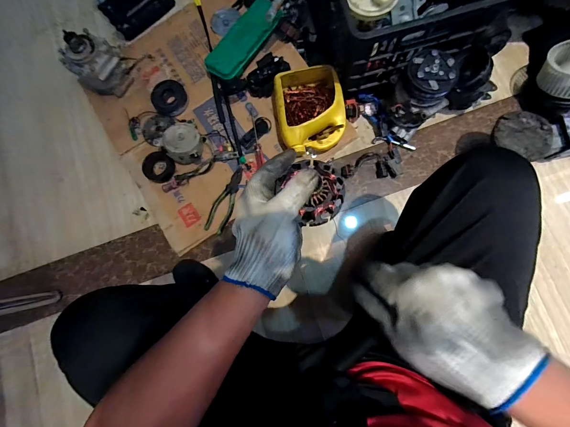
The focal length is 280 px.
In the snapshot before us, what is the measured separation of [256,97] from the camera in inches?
34.20

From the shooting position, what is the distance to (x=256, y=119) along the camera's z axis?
0.856 m

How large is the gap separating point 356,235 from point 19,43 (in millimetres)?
1471

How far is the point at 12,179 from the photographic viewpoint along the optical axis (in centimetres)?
96.4

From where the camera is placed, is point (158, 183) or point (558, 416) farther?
point (158, 183)

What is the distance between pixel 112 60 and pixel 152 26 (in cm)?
22.9

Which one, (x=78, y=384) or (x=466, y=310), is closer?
(x=466, y=310)

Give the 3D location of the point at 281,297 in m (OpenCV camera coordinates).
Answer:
(-0.008, 0.228, 0.766)

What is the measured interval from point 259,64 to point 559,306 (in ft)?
3.374

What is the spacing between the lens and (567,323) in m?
0.711

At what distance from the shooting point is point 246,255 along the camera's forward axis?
26.4 cm

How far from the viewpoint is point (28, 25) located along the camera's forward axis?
1099mm

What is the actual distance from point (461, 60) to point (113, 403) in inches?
36.84

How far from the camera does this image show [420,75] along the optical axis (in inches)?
24.93

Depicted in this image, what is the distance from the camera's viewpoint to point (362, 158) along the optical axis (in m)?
0.796

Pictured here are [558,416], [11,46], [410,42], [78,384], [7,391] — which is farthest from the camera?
[11,46]

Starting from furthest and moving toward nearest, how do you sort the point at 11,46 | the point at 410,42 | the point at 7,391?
the point at 11,46, the point at 7,391, the point at 410,42

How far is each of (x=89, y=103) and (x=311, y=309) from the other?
0.992 metres

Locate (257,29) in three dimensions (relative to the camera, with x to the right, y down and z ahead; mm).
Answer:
(-81, -552, 851)

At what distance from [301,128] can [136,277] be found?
2.066 ft

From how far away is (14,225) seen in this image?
94.1 cm

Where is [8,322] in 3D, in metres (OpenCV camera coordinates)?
(-0.729, 0.289, 0.748)

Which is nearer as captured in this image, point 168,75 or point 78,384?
point 78,384
